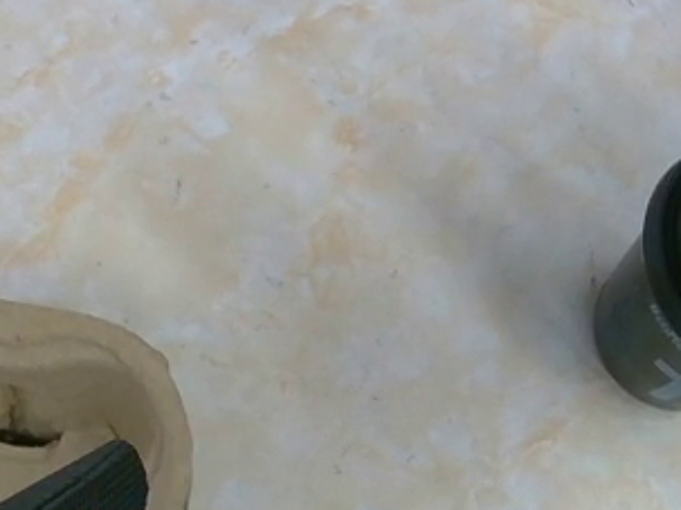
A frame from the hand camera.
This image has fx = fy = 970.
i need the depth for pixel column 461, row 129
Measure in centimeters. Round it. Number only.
42
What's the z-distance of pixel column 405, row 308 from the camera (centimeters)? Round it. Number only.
38
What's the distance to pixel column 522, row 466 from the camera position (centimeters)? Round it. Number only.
36
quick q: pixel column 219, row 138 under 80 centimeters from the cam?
yes
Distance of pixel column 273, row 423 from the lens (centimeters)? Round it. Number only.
36
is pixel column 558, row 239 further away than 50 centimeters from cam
no
